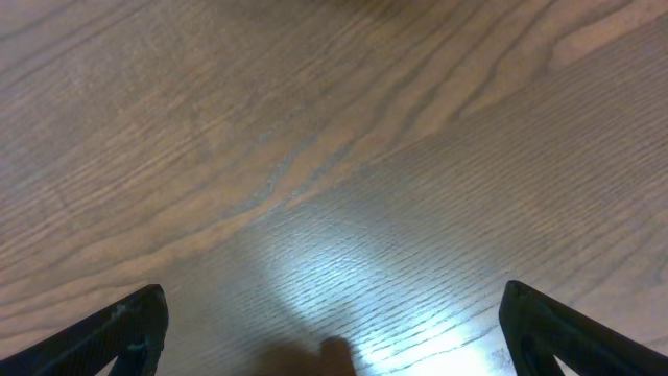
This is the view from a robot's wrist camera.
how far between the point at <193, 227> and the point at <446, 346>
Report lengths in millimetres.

Roughly 230 millimetres

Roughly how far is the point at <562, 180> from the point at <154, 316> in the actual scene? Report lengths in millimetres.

Roughly 272 millimetres

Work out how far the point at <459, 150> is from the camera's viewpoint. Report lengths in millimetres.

Roughly 252 millimetres

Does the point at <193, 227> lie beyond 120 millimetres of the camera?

Yes

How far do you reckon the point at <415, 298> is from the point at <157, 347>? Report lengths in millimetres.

Roughly 220 millimetres

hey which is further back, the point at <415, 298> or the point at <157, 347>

The point at <415, 298>

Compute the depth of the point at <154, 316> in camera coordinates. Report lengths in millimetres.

Roughly 90 millimetres

